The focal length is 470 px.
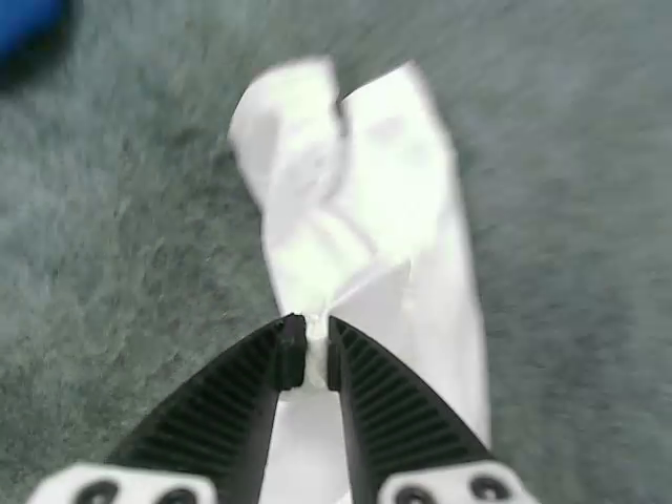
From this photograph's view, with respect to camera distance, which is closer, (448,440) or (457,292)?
(448,440)

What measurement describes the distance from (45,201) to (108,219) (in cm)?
3.0

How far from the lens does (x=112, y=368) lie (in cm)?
24.1

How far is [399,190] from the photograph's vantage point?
228mm

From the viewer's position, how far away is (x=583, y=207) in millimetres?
263

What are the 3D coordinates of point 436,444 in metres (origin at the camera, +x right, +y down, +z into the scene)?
(0.016, 0.035, 0.086)

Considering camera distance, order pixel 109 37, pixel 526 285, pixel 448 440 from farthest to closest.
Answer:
pixel 526 285 > pixel 109 37 > pixel 448 440

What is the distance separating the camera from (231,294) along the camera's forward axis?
0.803ft

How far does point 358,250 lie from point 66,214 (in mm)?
143

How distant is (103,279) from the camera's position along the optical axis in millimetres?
236

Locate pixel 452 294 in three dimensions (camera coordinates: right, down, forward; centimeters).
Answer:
(5.2, 2.1, 23.1)

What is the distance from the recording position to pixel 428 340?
0.228 m

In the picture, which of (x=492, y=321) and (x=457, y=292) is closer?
(x=457, y=292)

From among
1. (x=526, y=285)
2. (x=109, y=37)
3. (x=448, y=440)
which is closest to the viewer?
(x=448, y=440)

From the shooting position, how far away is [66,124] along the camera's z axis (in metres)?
0.225

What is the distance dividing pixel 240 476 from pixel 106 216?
0.624 feet

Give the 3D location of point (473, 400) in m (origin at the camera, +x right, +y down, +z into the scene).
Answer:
(0.064, 0.075, 0.241)

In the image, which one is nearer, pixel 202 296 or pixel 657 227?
pixel 202 296

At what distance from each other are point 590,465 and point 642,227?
0.469 ft

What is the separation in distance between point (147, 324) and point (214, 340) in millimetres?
34

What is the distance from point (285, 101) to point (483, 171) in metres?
0.112

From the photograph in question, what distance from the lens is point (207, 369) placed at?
0.103 meters

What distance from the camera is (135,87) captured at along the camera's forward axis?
0.226 meters
